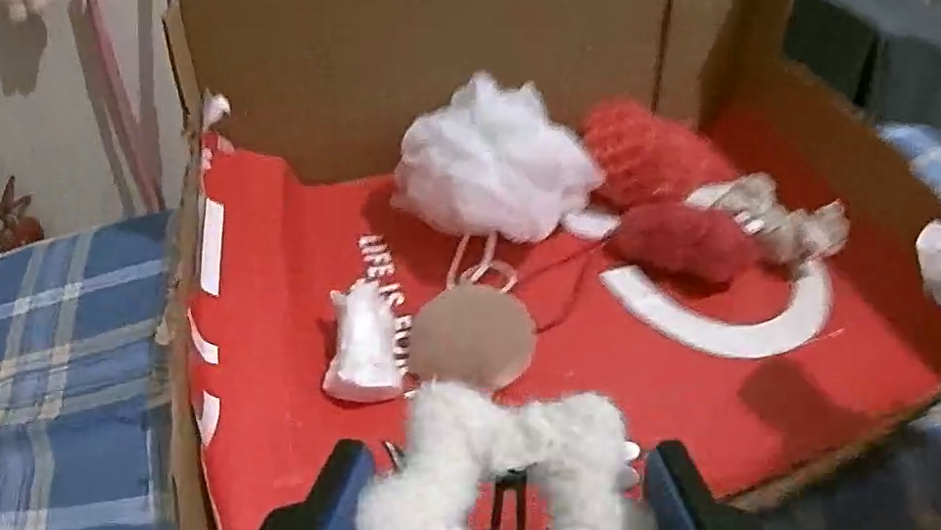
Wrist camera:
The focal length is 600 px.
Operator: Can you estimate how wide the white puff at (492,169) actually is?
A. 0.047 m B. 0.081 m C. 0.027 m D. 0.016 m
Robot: B. 0.081 m
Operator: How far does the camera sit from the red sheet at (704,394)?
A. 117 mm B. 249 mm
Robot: B. 249 mm
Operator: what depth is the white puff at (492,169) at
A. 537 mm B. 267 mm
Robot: B. 267 mm
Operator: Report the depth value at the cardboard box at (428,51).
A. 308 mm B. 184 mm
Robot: A. 308 mm
